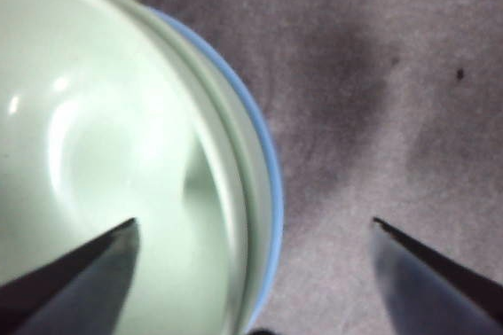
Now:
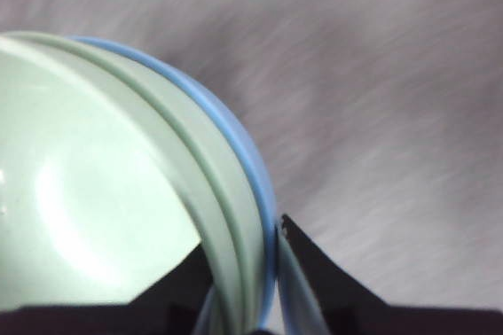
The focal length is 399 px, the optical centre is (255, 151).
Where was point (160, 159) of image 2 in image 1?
moved
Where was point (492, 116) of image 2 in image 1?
out of view
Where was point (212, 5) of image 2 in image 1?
out of view
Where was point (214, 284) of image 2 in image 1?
on the gripper
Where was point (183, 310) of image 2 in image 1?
on the gripper
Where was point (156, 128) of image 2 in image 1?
moved
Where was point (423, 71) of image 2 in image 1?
out of view
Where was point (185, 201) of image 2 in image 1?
moved
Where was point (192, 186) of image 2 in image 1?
moved
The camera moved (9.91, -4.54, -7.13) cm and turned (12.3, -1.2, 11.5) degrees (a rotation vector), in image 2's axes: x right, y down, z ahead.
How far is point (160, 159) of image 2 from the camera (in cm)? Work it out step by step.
Same point in image 1: it moved, so can't triangulate
Estimated depth: about 8.7 cm
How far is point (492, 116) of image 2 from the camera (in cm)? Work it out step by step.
Same point in image 1: out of view, so can't triangulate
Estimated depth: about 18.7 cm
